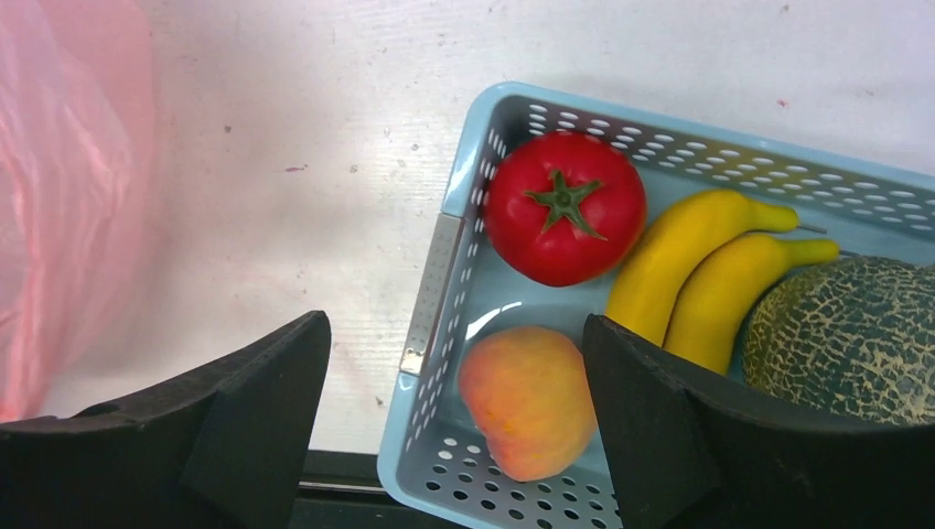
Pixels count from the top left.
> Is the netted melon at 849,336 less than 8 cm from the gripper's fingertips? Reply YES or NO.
NO
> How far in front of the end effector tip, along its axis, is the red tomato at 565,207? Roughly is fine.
8 cm
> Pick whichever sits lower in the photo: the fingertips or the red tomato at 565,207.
the fingertips
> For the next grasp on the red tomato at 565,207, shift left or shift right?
right
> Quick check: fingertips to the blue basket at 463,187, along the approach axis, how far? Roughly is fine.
9 cm
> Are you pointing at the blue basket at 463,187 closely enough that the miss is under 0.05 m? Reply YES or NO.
YES
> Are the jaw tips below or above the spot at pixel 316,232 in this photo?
below
